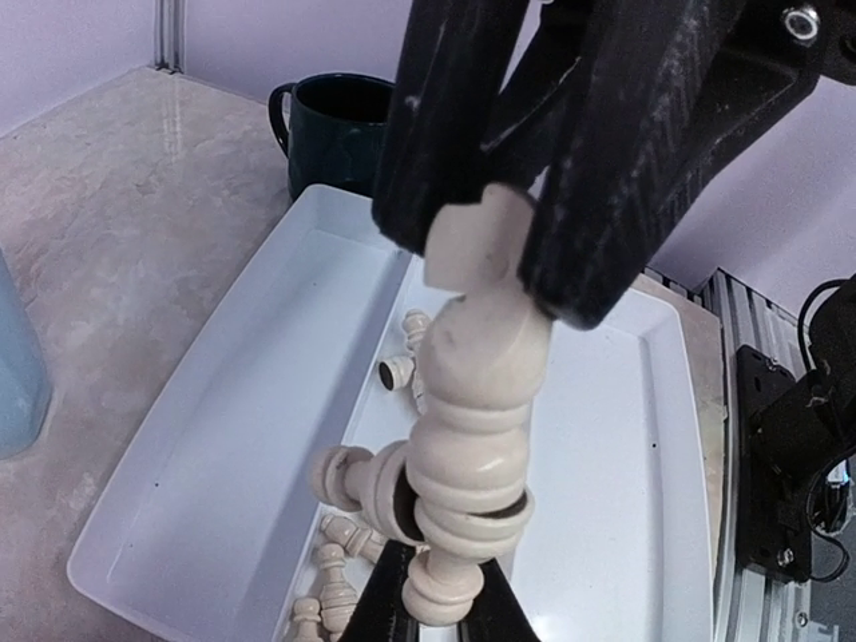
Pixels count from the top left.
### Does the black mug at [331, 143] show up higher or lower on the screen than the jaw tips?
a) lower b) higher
b

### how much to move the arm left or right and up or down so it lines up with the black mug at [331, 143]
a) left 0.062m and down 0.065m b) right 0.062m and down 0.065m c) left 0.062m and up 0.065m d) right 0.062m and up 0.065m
c

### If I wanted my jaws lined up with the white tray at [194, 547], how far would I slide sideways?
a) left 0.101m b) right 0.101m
a

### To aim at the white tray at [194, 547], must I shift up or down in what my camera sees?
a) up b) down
b

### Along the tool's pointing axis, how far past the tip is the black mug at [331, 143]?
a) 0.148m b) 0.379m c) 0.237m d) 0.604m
c

